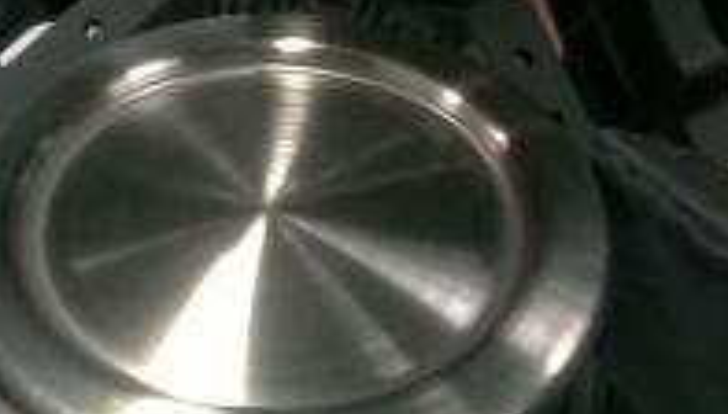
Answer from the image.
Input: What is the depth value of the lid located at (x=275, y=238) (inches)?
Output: 3.2
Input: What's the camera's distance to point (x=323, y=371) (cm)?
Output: 7.3
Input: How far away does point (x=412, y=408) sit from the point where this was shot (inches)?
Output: 2.8
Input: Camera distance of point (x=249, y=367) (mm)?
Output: 72
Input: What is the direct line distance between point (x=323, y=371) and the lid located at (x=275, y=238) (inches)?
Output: 0.6
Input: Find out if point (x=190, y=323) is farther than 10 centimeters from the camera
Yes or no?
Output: No.
